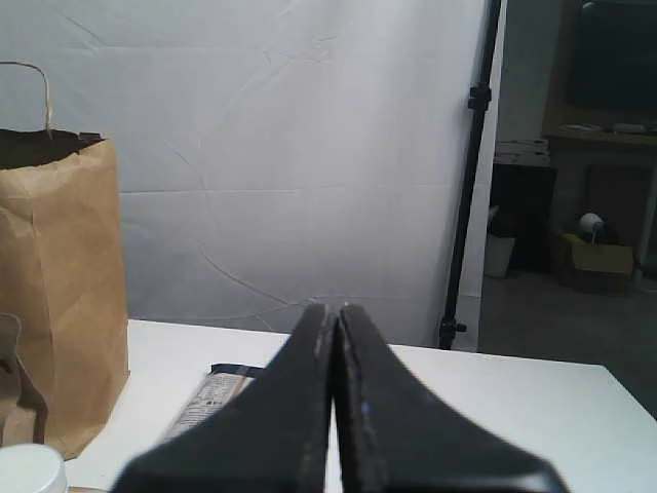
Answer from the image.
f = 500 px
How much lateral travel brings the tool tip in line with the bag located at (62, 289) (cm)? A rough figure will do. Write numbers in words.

Twenty-one centimetres left.

